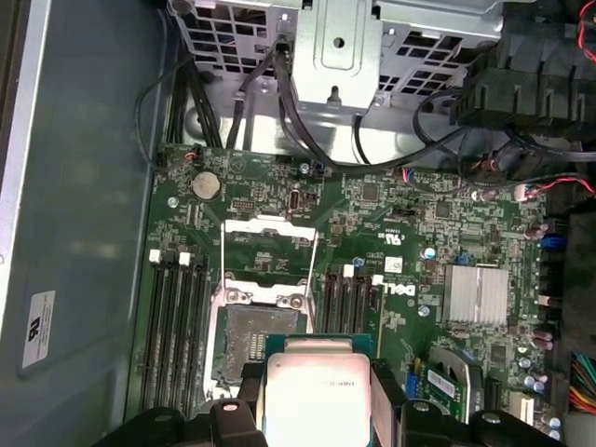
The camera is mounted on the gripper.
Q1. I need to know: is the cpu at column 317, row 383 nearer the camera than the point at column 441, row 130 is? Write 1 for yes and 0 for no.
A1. 1

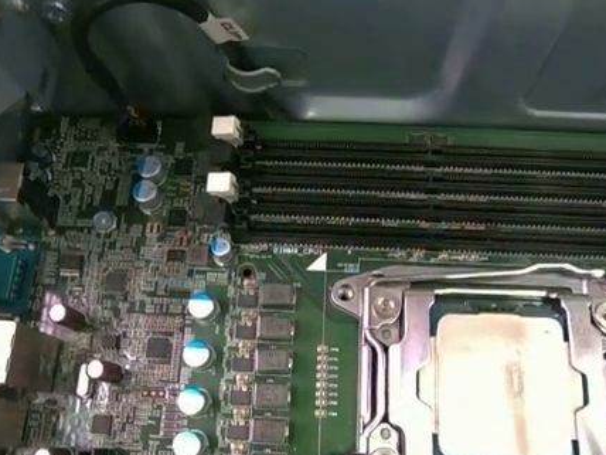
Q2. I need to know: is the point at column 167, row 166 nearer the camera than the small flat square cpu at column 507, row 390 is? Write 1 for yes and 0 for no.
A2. 0

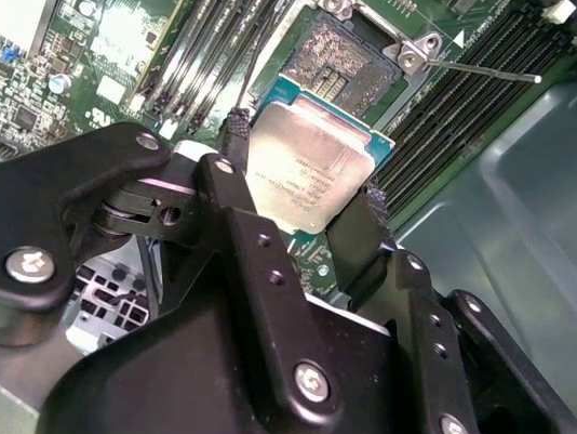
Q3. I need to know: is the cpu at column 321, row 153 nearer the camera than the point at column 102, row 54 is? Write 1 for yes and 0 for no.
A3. 1

